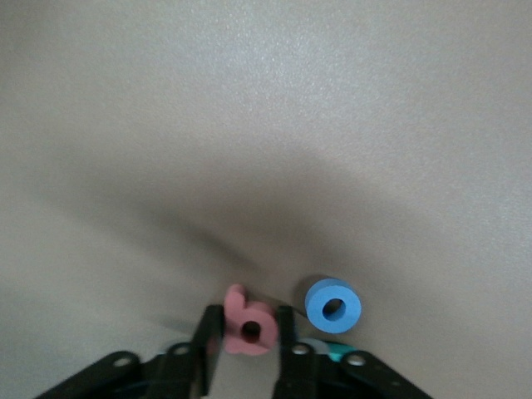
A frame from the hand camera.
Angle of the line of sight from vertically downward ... 11 degrees
